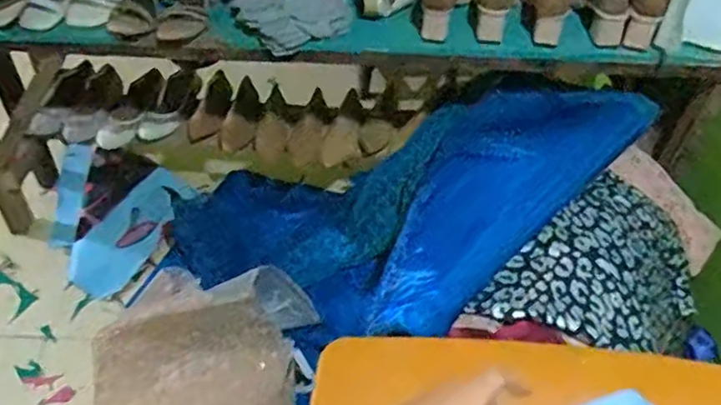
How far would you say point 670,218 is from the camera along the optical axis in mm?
1053

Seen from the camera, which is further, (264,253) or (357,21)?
(264,253)

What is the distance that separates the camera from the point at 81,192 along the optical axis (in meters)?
1.668

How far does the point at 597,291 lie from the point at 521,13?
0.512 m

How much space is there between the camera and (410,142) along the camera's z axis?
1.420 metres

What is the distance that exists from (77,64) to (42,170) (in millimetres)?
299

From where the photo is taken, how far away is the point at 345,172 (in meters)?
1.541

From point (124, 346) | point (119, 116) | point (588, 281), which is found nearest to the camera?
point (588, 281)

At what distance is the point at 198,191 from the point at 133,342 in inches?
18.43

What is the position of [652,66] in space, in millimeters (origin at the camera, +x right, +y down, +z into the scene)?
(515, -240, 1125)

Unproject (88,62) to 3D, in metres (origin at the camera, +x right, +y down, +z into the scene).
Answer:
(-0.621, -0.321, 1.457)

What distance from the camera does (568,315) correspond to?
32.08 inches

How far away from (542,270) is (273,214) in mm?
829

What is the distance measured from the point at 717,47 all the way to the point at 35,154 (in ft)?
4.737

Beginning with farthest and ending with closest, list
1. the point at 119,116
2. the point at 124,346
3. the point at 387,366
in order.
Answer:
the point at 119,116 > the point at 124,346 > the point at 387,366

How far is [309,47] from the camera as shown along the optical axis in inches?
45.10

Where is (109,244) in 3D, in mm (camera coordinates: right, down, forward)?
(-604, 101, 1538)

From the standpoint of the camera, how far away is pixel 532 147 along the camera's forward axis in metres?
1.114

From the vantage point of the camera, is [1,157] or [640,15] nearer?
[640,15]

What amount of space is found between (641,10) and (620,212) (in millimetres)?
404

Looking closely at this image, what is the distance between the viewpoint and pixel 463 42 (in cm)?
112.1

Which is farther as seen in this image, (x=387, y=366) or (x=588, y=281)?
(x=588, y=281)

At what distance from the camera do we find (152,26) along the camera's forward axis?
1.119m
